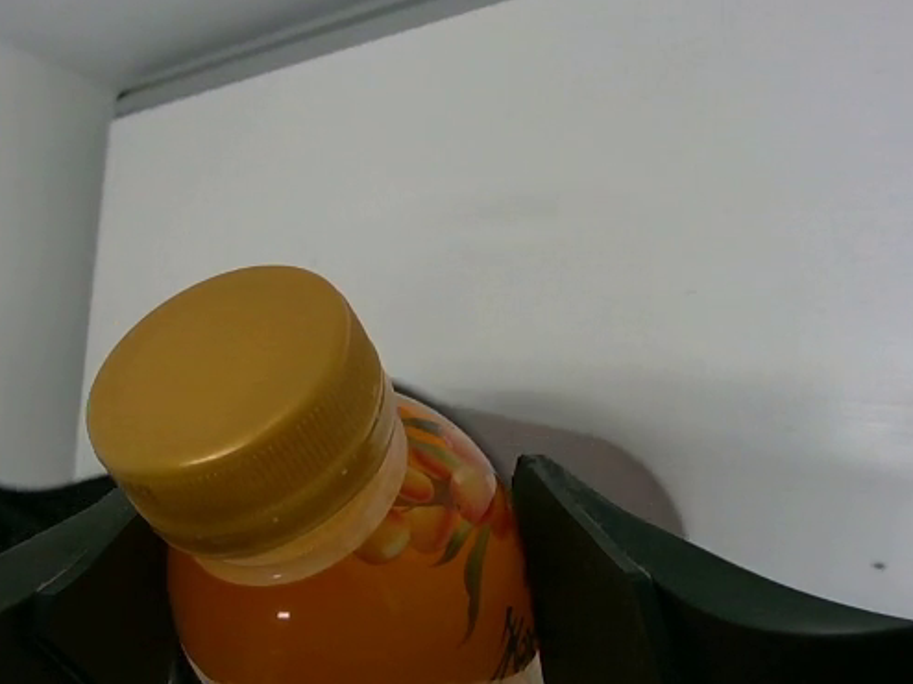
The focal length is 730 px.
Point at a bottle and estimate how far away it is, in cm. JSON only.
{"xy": [350, 594], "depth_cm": 9.8}
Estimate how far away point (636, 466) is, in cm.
45.2
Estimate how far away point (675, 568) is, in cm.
8.6
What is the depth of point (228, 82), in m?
0.75
